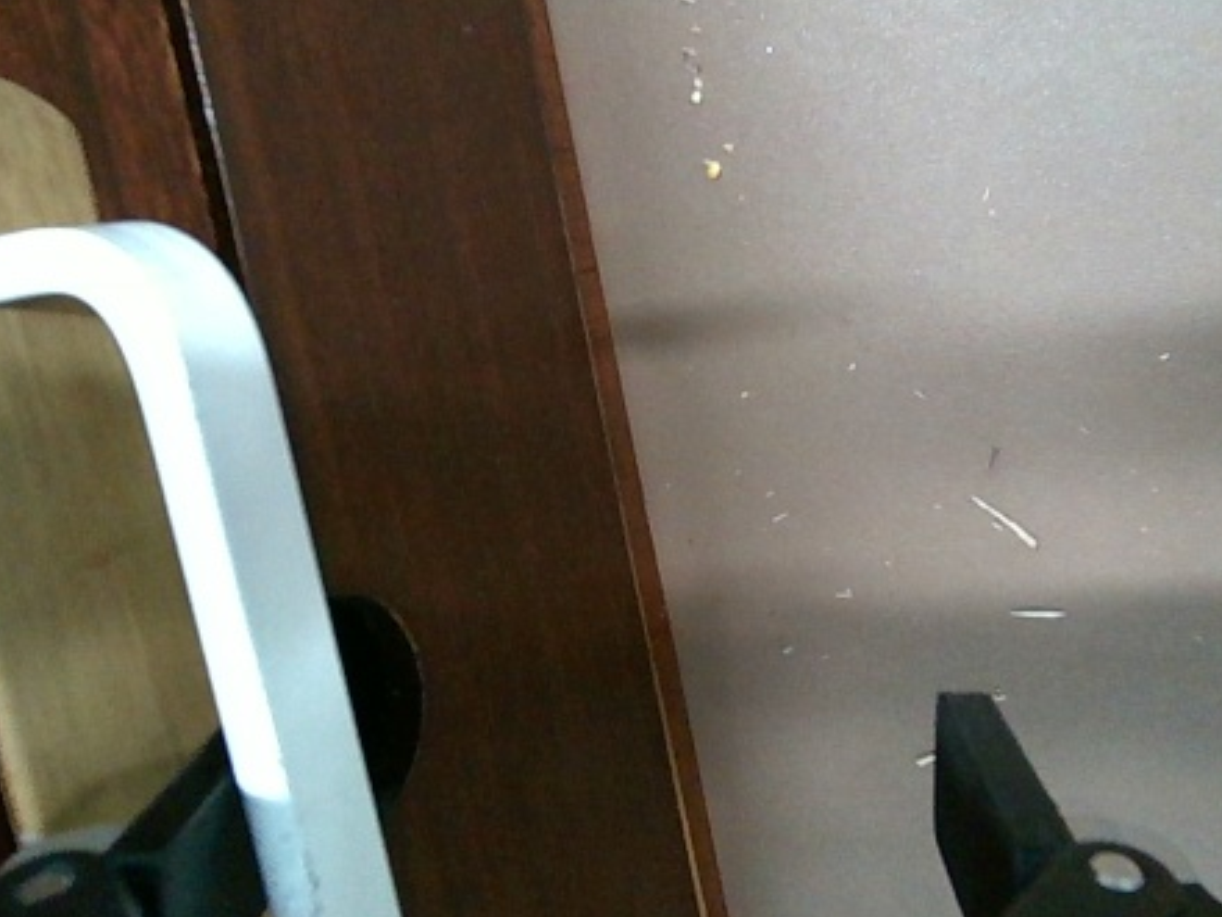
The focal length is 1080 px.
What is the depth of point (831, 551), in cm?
25.7
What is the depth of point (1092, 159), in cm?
21.9
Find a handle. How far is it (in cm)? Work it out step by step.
Pixel: (168, 301)
Endpoints: (67, 228), (396, 899)
Size in pixels = √((396 − 67)² + (899 − 228)²) = 747 px
Physical size ≈ 8.7 cm
Distance = focal length × physical size ÷ size in pixels = 1080 × 8.7 ÷ 747 = 12.6 cm
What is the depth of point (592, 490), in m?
0.25
